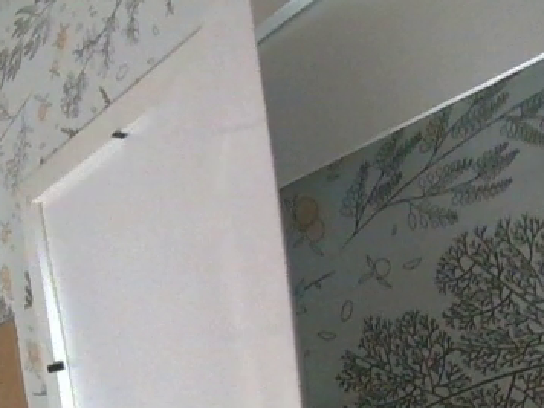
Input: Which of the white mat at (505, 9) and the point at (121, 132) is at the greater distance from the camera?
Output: The point at (121, 132).
